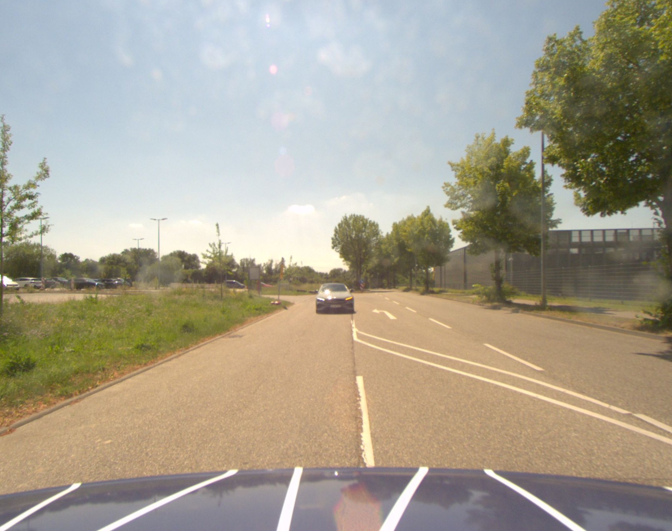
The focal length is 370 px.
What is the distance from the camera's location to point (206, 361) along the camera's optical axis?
7646mm

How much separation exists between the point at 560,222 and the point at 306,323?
14.1 metres

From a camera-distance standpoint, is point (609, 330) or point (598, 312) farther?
point (598, 312)

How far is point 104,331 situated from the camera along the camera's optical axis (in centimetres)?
881

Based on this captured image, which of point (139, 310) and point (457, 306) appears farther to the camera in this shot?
point (457, 306)

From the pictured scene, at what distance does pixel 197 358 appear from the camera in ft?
26.4

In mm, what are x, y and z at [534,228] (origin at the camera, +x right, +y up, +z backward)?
(9064, 1633, -18370)

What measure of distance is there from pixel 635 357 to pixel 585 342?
190 cm

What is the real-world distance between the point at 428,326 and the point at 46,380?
11.2 m

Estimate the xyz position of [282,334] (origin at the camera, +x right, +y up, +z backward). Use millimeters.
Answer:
(-1735, -2191, -11397)

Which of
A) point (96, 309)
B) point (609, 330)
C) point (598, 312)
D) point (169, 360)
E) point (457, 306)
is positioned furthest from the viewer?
point (457, 306)

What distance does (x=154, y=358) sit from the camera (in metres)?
7.31

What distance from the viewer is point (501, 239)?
19.6m

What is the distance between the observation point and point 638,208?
1144 centimetres

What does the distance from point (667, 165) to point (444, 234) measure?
27.2 metres

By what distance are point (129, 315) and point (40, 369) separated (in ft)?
23.0

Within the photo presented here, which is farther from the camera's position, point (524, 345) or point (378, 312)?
point (378, 312)

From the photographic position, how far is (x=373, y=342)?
10035mm

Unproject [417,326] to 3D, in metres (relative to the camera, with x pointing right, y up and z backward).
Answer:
(2.79, -2.20, -13.39)

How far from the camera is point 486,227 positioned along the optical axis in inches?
797

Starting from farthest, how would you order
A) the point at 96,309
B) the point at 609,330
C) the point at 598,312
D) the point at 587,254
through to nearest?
the point at 587,254 → the point at 598,312 → the point at 96,309 → the point at 609,330

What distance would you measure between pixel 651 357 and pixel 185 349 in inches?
392

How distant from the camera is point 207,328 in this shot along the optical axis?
426 inches
